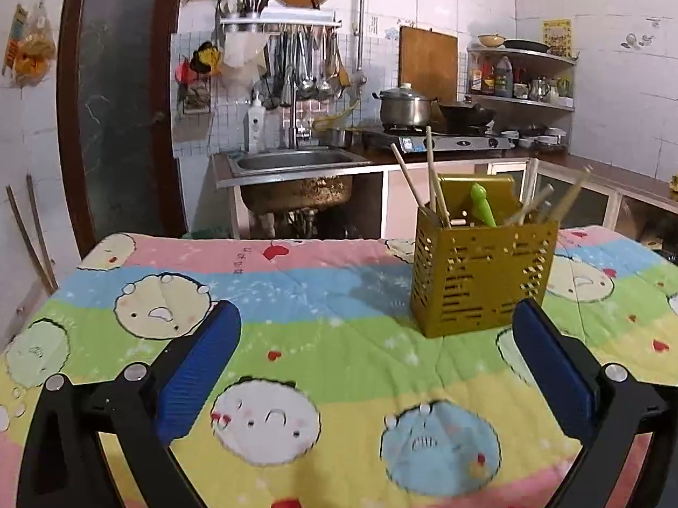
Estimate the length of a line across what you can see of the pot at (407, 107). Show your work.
Physical size ≈ 24.0 cm
Edges: (379, 109), (431, 106)
Size in pixels = √((431 − 379)² + (109 − 106)²) = 52 px
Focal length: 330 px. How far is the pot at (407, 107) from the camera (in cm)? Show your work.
Distance from the camera = focal length × physical size / size in pixels = 330 × 24.0 / 52 = 152.3 cm
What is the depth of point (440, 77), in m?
1.930
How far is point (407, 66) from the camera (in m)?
1.802
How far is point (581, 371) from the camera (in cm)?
6.5
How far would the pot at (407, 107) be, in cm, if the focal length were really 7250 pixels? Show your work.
Distance from the camera = focal length × physical size / size in pixels = 7250 × 24.0 / 52 = 3346.2 cm
